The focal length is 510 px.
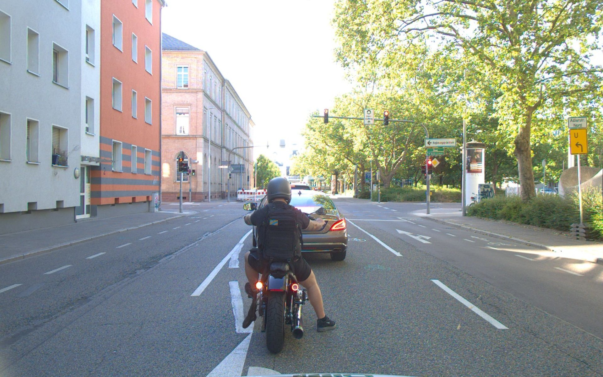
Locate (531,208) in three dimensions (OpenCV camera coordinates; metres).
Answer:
(8.48, 0.83, 19.06)

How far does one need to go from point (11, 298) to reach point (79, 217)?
47.1 feet

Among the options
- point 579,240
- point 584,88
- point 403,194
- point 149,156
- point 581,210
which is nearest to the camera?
point 579,240

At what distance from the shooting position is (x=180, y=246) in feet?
44.8

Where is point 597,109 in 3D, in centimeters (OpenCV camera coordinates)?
(1365, -341, 2382)

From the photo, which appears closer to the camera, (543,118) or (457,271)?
(457,271)

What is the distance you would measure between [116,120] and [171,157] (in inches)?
976

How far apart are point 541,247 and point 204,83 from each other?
136ft

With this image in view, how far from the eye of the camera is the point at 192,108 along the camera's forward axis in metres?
48.2

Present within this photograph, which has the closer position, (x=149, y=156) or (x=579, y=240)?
(x=579, y=240)

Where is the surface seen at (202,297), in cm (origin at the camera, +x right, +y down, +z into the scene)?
(-147, 151, 716)

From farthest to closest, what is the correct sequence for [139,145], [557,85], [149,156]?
[149,156] > [139,145] > [557,85]

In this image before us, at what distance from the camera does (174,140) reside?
1893 inches

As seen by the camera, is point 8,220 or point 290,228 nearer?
point 290,228

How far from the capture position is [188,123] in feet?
159

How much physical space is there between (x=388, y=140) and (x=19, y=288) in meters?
46.1

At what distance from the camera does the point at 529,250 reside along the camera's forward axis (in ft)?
43.1

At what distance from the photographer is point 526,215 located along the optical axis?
20.0 metres

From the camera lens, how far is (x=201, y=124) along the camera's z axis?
48106mm

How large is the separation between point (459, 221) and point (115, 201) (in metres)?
15.8

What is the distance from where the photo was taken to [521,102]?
2113 cm

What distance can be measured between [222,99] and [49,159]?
144 feet

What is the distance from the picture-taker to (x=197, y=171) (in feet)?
158
